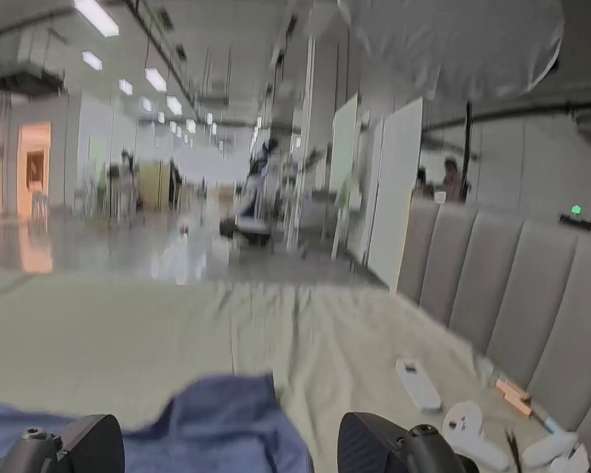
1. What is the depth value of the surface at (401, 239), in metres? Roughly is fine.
The surface at (401, 239) sits about 1.1 metres away.
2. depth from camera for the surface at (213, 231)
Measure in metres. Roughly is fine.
It's 4.9 metres away.
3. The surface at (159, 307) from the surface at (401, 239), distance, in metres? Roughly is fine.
They're about 0.9 metres apart.
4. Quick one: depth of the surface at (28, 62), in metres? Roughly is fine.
The camera is 3.9 metres from the surface at (28, 62).
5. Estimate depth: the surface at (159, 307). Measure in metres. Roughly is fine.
Looks like 0.7 metres.
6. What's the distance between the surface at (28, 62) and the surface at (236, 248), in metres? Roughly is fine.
About 6.2 metres.
